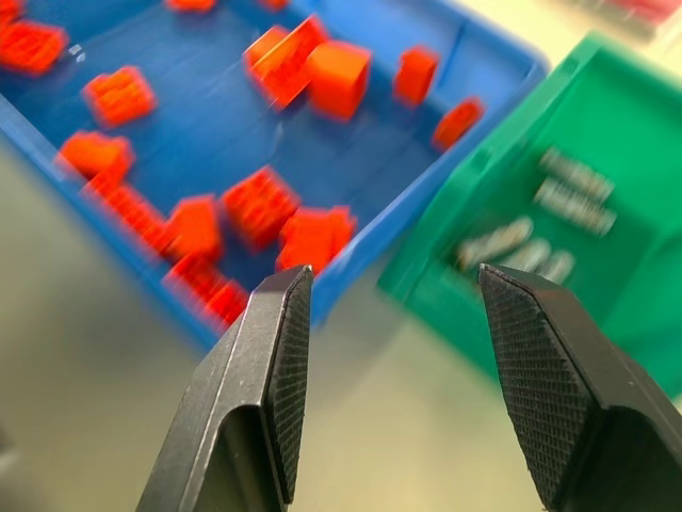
(1) Say the depth of point (279, 161).
Options: 28.3 inches | 17.4 inches | 10.6 inches
Solution: 10.6 inches
(2) Find the difference in distance from the camera, point (574, 74) versus point (290, 443).
Options: 2.8 inches | 13.2 inches | 28.5 inches | 6.1 inches
Solution: 6.1 inches
(3) Along the viewing direction, how far away is point (640, 93)?
Options: 9.4 inches | 1.1 inches | 4.5 inches | 2.2 inches
Solution: 9.4 inches
(4) Does point (426, 348) or point (655, 249) sit farther from the camera?
Options: point (655, 249) | point (426, 348)
Solution: point (655, 249)
